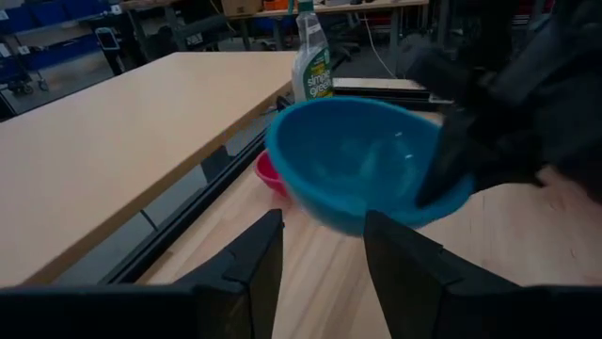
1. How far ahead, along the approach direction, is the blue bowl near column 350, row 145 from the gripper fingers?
About 19.7 centimeters
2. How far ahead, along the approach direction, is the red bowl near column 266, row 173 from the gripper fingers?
About 35.9 centimeters
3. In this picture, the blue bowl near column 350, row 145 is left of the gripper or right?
Right
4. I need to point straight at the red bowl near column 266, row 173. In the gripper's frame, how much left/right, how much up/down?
6.9 centimeters left, then 11.3 centimeters down
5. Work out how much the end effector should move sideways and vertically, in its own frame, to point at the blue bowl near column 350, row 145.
3.6 centimeters right, then 2.3 centimeters down
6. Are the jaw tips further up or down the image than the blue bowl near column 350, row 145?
Down
